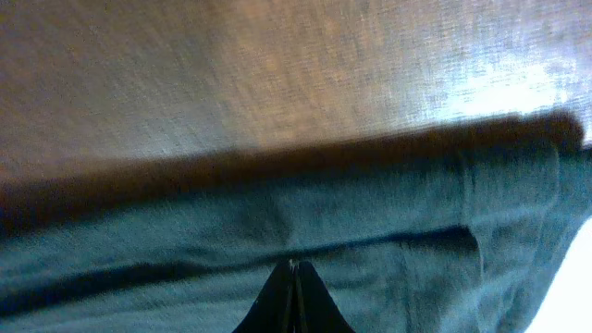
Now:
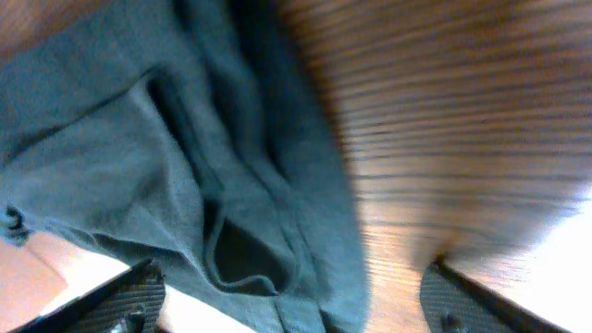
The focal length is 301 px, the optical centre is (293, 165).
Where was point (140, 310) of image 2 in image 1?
on the gripper
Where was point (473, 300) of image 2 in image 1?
on the gripper
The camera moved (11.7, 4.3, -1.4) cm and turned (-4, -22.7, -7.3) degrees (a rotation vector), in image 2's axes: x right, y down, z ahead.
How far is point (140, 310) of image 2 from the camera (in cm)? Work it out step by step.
Match in image 1: it moves with the camera, so can't triangulate
Depth by eye ≈ 7.9 cm
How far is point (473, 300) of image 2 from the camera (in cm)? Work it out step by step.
Match in image 1: it moves with the camera, so can't triangulate
Depth by eye ≈ 6.8 cm
